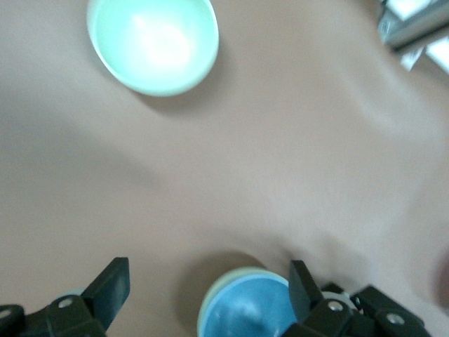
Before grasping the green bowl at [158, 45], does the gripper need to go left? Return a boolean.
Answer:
True
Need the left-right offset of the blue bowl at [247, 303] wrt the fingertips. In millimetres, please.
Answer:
Looks like 38 mm right.
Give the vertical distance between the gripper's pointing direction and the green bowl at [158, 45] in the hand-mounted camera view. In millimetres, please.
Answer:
A correction of 205 mm up.
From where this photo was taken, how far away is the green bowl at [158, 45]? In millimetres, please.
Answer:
The camera is 340 mm from the green bowl at [158, 45].
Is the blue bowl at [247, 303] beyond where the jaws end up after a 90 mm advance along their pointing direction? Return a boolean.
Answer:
True
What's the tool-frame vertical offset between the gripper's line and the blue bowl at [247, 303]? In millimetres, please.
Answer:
Nudge it 132 mm down.
